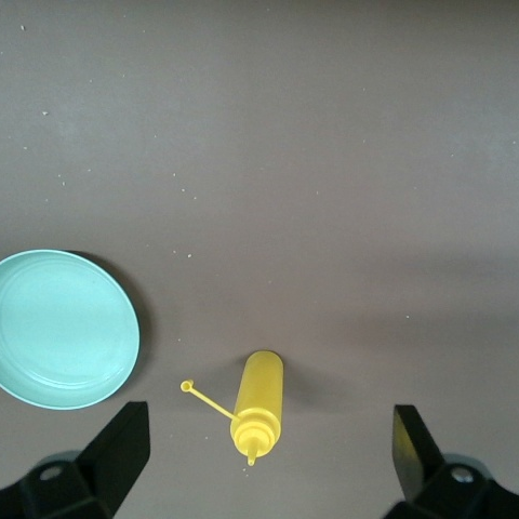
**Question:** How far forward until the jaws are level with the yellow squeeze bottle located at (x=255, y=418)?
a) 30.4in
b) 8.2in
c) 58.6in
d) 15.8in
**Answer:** b

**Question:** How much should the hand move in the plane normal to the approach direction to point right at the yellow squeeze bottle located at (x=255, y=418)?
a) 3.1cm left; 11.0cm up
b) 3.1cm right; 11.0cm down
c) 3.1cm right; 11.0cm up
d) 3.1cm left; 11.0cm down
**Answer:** d

